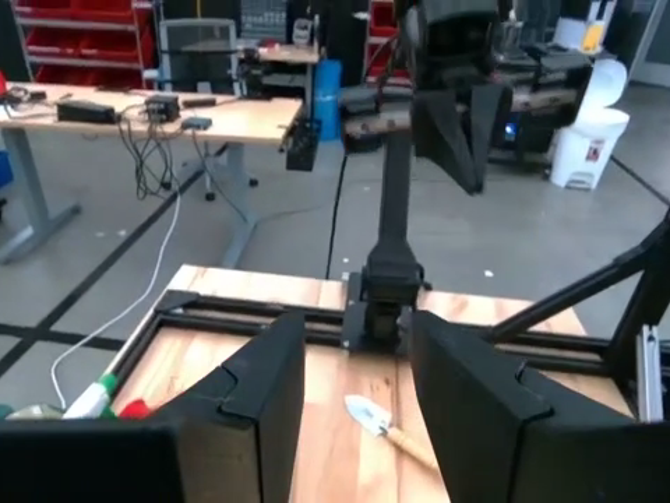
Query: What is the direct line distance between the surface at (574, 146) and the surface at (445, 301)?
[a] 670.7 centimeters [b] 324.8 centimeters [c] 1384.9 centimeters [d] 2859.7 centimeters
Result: b
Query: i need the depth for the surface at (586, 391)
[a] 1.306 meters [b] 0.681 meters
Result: b
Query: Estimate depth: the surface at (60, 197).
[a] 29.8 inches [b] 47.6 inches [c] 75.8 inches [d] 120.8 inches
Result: d
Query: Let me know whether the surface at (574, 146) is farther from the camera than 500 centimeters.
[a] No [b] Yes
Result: a
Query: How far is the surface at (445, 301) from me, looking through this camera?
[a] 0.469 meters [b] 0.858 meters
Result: b
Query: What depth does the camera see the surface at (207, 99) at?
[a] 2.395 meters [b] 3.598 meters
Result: a
